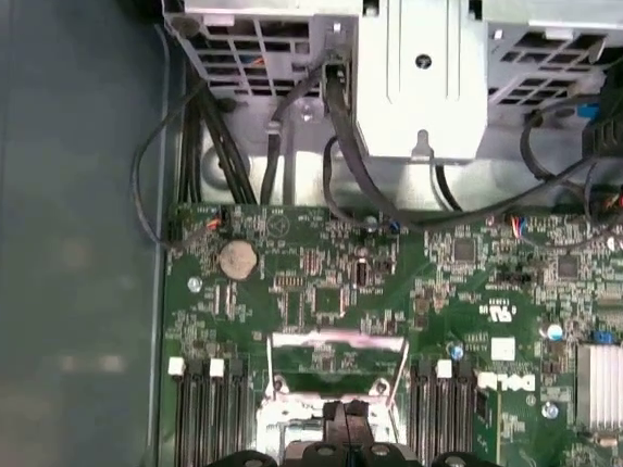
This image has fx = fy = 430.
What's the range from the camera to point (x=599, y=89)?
8.4 inches
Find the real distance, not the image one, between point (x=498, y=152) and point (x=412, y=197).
2.3 inches
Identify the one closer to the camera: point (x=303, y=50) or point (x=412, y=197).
point (x=303, y=50)
